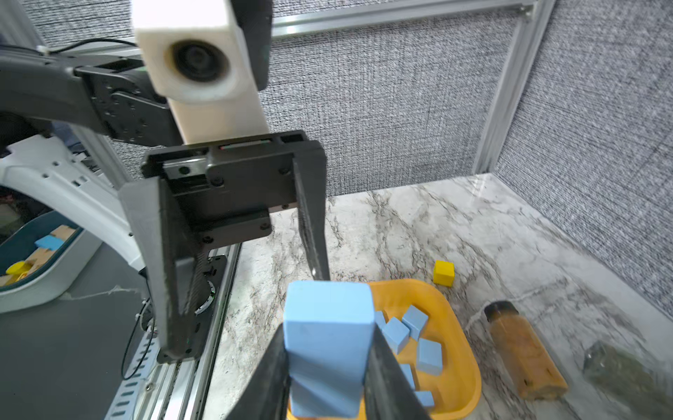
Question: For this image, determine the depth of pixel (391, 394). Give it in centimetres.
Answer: Roughly 6.3 cm

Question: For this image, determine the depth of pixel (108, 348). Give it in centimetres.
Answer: Roughly 42.2 cm

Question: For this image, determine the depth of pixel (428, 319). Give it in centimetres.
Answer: Roughly 37.5 cm

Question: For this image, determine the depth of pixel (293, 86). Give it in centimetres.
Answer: Roughly 59.9 cm

